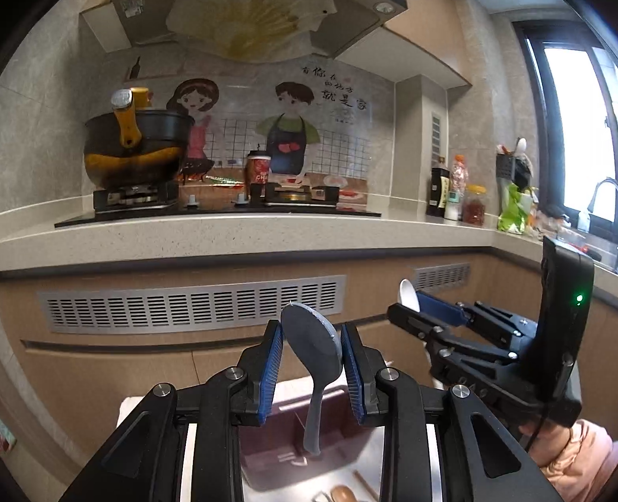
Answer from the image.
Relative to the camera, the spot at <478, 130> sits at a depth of 0.798 metres.
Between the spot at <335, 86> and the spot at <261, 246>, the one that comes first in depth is the spot at <261, 246>.
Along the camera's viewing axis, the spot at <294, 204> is 0.612 metres out.
